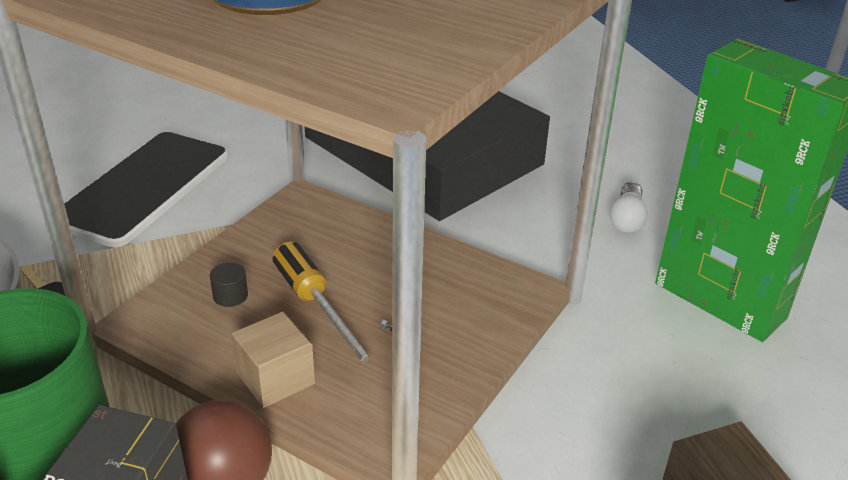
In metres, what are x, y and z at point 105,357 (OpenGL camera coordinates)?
(-0.206, -0.076, -0.588)

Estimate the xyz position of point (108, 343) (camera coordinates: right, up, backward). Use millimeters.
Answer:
(-203, -66, -584)

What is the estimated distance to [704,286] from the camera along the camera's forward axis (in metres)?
0.631

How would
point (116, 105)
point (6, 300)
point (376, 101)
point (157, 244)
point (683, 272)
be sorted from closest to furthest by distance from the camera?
point (376, 101) → point (6, 300) → point (683, 272) → point (157, 244) → point (116, 105)

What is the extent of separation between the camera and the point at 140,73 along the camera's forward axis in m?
0.910

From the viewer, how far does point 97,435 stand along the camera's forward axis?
406mm

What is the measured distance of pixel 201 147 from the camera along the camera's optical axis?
78.5 centimetres

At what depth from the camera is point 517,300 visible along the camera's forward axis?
0.625 meters

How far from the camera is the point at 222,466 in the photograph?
46.5cm

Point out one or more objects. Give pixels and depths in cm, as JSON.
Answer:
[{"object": "mug", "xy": [53, 398], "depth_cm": 42.5}, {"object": "screwdriver", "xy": [311, 287], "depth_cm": 60.8}]

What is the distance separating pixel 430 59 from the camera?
40.7cm

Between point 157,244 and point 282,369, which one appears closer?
point 282,369

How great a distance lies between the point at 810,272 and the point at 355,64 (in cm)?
43.5

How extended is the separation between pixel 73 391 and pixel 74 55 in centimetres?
59.9

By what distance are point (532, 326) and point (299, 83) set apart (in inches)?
11.03

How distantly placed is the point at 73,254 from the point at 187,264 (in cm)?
10.7

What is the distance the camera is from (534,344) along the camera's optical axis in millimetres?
603

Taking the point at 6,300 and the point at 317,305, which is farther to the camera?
the point at 317,305
